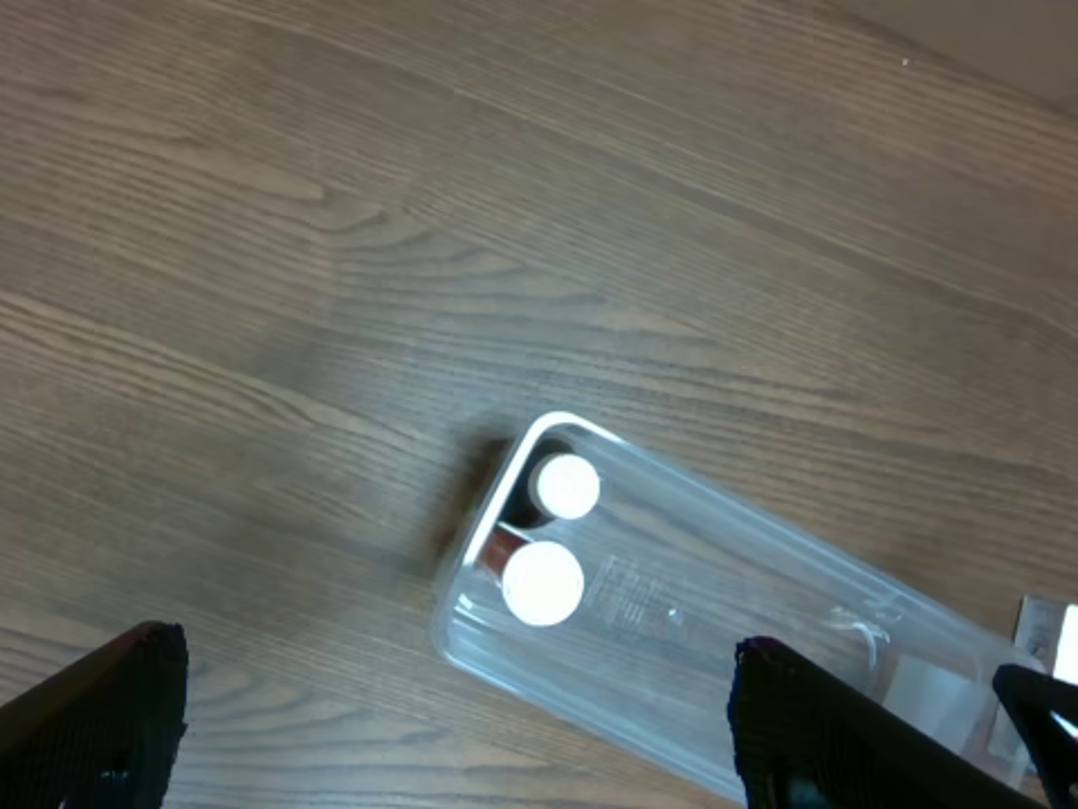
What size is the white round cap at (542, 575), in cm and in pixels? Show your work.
Real size ≈ 3.4 cm
Endpoints: (542, 542), (542, 625)
Size in pixels = 625 − 542 = 83 px
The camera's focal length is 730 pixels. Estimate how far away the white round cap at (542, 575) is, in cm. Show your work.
Distance from the camera = focal length × real size ÷ size in pixels = 730 × 3.4 ÷ 83 = 29.9 cm
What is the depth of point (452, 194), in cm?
45.0
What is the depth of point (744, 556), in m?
0.466
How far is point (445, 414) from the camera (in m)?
0.441
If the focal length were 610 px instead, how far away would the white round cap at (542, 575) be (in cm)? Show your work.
Distance from the camera = focal length × real size ÷ size in pixels = 610 × 3.4 ÷ 83 = 25.0 cm
